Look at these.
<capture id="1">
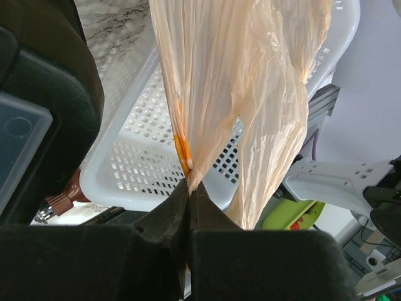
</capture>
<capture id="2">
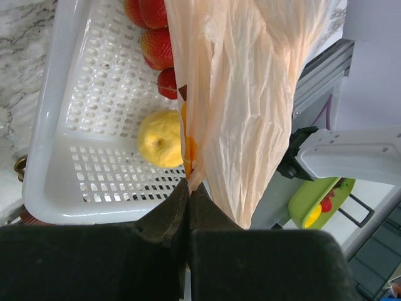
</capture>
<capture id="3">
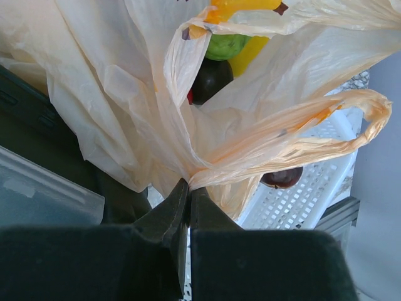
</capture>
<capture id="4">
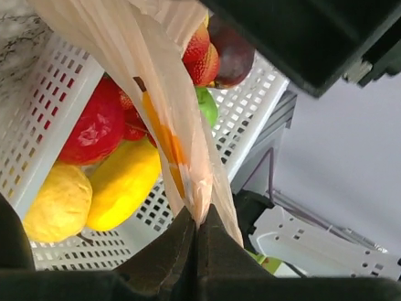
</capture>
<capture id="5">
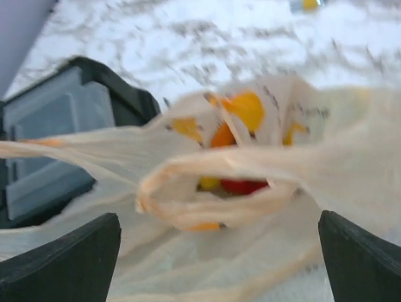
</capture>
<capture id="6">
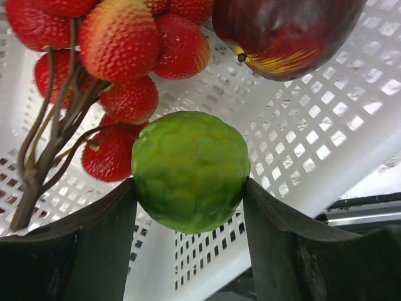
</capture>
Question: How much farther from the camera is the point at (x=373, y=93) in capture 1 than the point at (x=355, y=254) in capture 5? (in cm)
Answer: 49.2

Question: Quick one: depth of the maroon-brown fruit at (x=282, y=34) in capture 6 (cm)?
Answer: 11.5

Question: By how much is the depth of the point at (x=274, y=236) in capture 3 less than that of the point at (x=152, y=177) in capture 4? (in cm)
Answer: 35.5

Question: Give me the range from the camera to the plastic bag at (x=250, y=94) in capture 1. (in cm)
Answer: 15.2

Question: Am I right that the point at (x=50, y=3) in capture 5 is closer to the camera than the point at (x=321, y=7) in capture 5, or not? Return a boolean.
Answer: False

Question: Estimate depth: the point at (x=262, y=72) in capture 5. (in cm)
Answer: 54.3

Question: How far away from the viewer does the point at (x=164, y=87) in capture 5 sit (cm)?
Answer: 61.1

